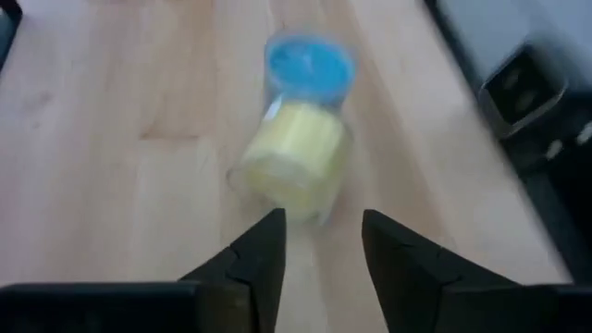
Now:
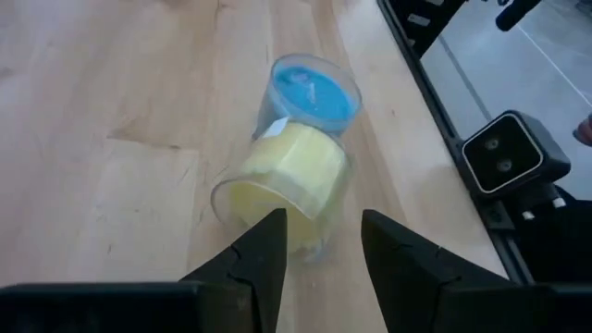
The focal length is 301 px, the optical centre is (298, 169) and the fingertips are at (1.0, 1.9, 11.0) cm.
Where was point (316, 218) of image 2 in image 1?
[318, 188]
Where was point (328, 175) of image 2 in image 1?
[326, 148]
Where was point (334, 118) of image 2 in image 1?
[332, 86]
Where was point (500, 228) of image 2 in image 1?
[531, 163]
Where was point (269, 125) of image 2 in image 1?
[268, 107]
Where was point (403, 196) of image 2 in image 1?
[418, 145]
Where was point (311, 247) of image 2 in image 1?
[320, 211]
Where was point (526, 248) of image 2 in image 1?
[560, 180]
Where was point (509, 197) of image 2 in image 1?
[537, 130]
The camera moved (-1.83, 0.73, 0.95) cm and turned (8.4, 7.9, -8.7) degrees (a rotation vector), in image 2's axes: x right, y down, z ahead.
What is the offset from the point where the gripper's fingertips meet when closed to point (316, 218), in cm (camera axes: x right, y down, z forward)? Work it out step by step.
In image 1: (318, 188)
Lens distortion: small
Corrected for the turn = (318, 188) rotated by (-8.4, -7.9, 8.7) degrees = (270, 233)
Disparity in x = 270 − 316 = -46 px
Pixels from centre = 270 − 298 = -28 px
Depth = (focal length × move right − pixels from centre × move ahead) ÷ disparity = (301 × (-1.83) − (-28) × 0.95) ÷ (-46) = (-550.83 − (-26.6)) ÷ (-46) = -524.23 ÷ (-46) = 11.4 cm
Right of the camera = (x − centre x) × depth ÷ focal length = (316 − 298) × 11.4 ÷ 301 = 0.7 cm
Down from the camera = (y − centre y) × depth ÷ focal length = (218 − 169) × 11.4 ÷ 301 = 1.9 cm
From the fingertips = (right, down, depth) − fingertips = (0.7, 1.9, 11.4) − (1.0, 1.9, 11.0) = (-0.3, 0.0, 0.4) cm
Between the fingers? yes
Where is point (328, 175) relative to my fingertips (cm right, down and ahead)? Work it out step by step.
In image 1: (326, 148)
Lens distortion: small
Corrected for the turn = (326, 148) rotated by (-8.4, -7.9, 8.7) degrees = (284, 193)
Disparity in x = 284 − 328 = -44 px
Pixels from centre = 284 − 298 = -14 px
Depth = (focal length × move right − pixels from centre × move ahead) ÷ disparity = (301 × (-1.83) − (-14) × 0.95) ÷ (-44) = (-550.83 − (-13.3)) ÷ (-44) = -537.53 ÷ (-44) = 12.2 cm
Right of the camera = (x − centre x) × depth ÷ focal length = (328 − 298) × 12.2 ÷ 301 = 1.2 cm
Down from the camera = (y − centre y) × depth ÷ focal length = (175 − 169) × 12.2 ÷ 301 = 0.2 cm
From the fingertips = (right, down, depth) − fingertips = (1.2, 0.2, 12.2) − (1.0, 1.9, 11.0) = (0.2, -1.7, 1.2) cm
Between the fingers? no
